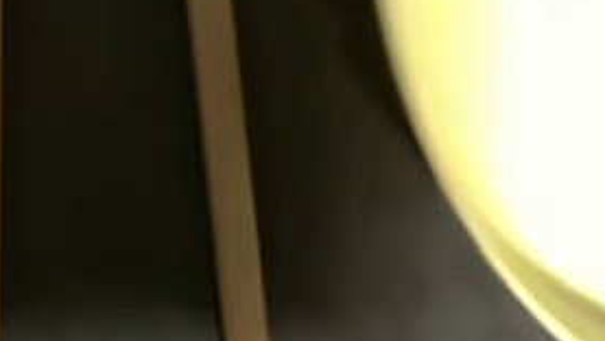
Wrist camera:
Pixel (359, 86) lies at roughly five inches from the camera.
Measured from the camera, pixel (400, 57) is five inches away.
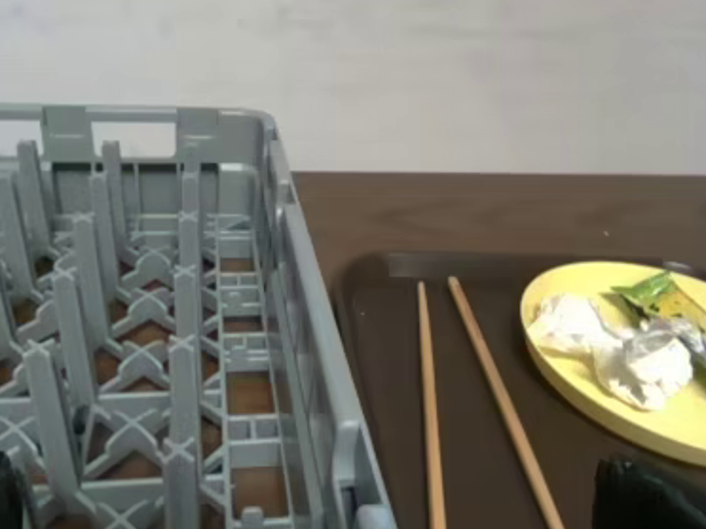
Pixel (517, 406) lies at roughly fourteen inches from the camera.
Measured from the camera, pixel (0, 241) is seventeen inches away.
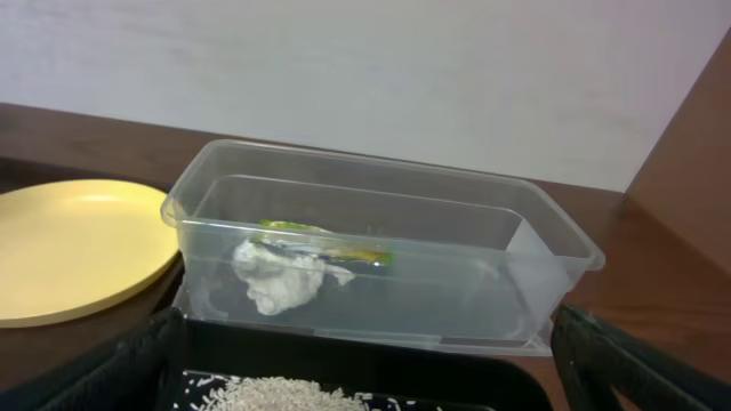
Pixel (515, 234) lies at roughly fifteen inches from the camera.
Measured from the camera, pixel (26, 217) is fourteen inches away.
